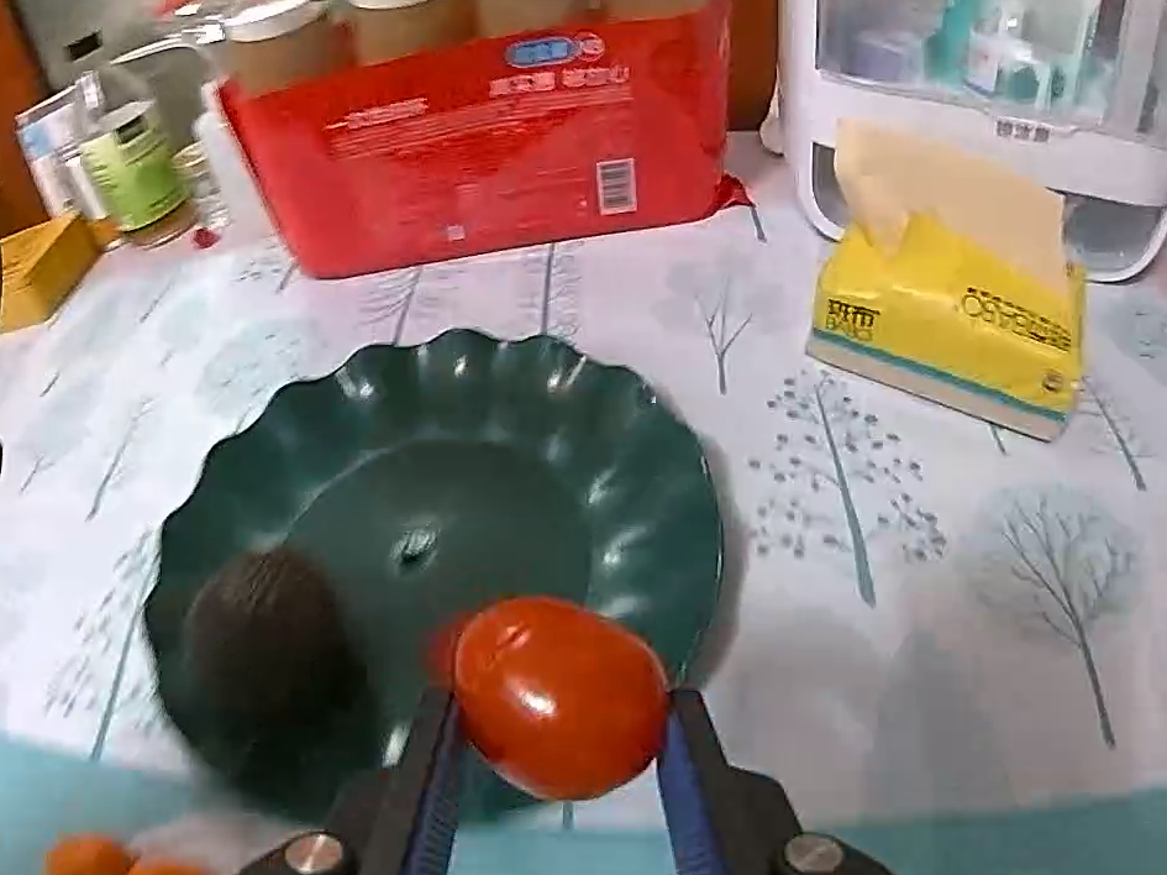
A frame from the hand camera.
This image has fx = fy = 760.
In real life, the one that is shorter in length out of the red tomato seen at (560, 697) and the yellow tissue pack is the red tomato.
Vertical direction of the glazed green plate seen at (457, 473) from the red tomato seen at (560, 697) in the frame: up
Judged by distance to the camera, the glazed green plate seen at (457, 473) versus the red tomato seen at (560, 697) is farther.
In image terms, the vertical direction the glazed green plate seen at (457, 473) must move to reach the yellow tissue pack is up.
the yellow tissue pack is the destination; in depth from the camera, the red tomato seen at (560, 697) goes farther
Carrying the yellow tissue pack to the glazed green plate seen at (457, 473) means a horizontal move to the left in the frame.
